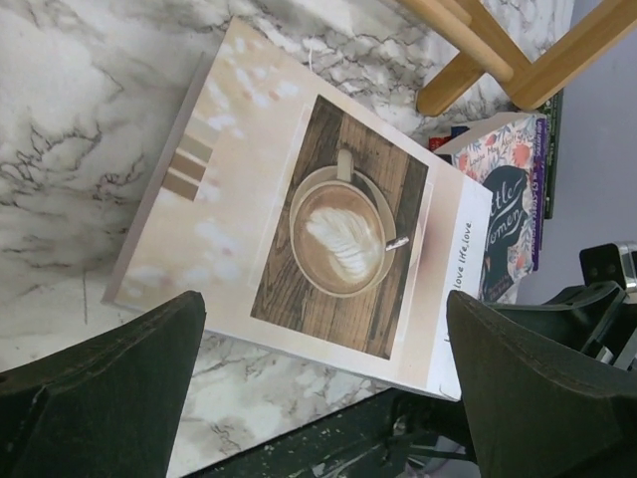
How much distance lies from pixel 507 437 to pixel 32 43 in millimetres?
242

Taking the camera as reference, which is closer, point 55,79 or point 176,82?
point 55,79

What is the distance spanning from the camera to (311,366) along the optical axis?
15.09 inches

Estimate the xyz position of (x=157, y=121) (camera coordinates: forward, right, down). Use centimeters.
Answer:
(24.8, -9.0, -6.6)

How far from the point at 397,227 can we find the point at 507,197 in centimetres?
23.4

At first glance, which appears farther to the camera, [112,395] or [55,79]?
[55,79]

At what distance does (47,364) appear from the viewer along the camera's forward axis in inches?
3.39

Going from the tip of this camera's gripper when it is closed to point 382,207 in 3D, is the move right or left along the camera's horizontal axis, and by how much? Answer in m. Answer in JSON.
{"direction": "right", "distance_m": 0.038}

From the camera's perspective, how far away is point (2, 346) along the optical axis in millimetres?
215

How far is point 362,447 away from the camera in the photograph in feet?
1.53

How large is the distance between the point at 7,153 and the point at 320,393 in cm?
30.5

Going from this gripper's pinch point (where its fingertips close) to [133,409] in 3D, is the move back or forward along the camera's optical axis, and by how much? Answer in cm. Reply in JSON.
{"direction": "back", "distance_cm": 5.0}

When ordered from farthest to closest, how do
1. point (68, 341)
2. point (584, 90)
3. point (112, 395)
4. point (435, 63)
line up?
point (584, 90) → point (435, 63) → point (68, 341) → point (112, 395)

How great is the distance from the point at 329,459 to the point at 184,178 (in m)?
0.35

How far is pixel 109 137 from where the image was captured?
0.23m

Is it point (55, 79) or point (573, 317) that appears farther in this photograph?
point (573, 317)

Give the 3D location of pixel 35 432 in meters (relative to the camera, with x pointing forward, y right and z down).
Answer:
(0.069, -0.044, 0.030)

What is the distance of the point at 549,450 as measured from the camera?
0.07m

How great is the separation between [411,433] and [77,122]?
0.49 m

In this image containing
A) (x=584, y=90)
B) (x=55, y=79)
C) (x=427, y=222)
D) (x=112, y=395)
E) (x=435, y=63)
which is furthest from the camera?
(x=584, y=90)

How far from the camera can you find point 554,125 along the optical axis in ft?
1.91

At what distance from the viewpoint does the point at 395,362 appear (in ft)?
0.86

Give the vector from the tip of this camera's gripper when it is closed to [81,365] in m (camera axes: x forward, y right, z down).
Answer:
(-0.064, -0.047, 0.004)

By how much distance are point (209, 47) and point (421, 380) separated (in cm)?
24.4

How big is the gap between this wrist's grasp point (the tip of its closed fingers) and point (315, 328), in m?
0.09

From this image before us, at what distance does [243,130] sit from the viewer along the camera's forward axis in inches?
8.72

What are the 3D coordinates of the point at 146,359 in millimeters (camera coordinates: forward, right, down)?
(106, -41, 29)
